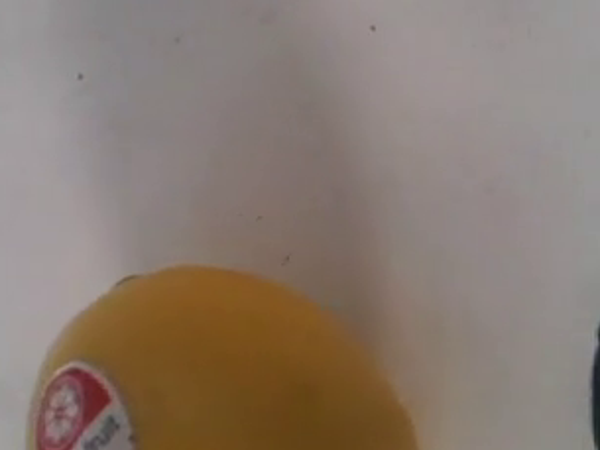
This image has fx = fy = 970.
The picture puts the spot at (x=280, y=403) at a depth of 5.1 inches.
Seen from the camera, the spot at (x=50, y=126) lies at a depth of 7.9 inches.
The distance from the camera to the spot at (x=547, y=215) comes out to 6.4 inches.
